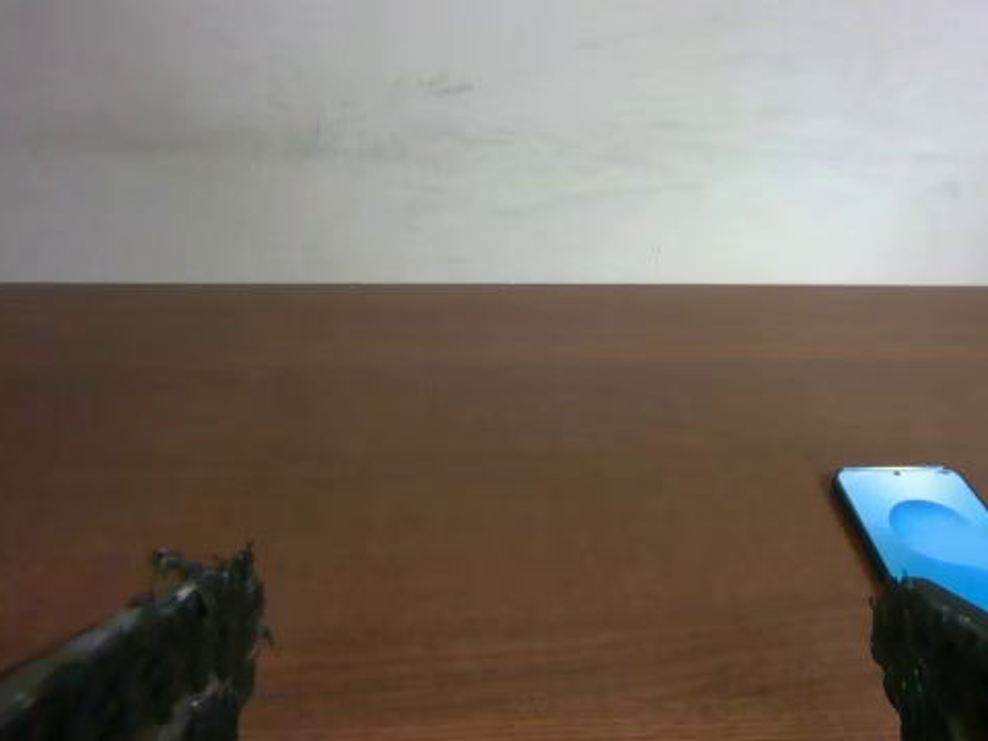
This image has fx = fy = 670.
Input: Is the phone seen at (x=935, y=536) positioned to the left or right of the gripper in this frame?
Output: right
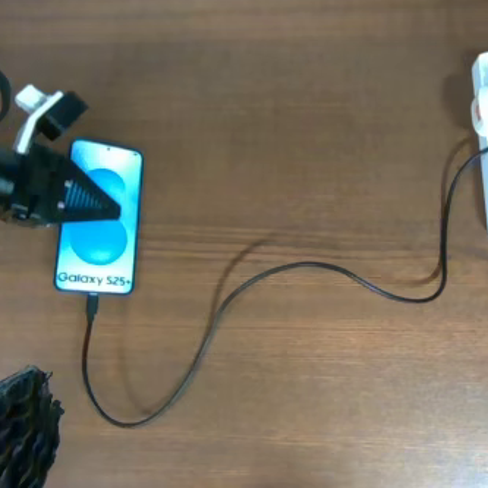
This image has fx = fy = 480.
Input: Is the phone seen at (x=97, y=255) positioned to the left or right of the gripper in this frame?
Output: left
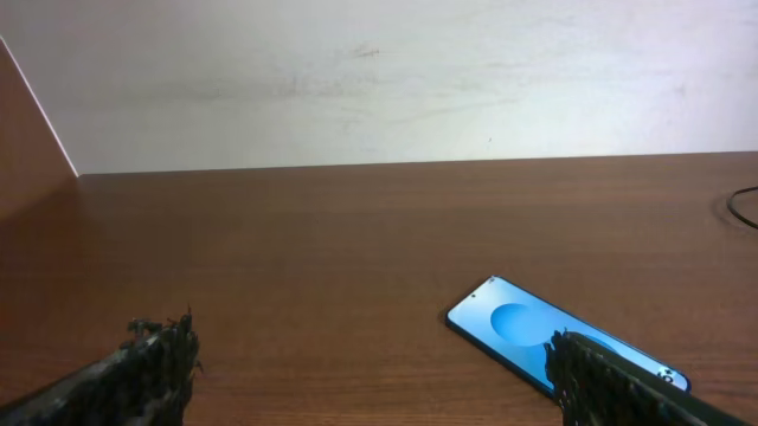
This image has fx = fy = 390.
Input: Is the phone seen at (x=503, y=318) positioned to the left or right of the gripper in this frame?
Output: right
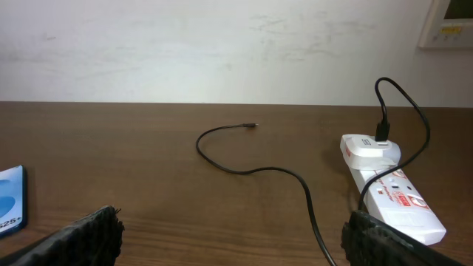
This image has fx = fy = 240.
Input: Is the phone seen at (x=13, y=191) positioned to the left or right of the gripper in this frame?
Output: left
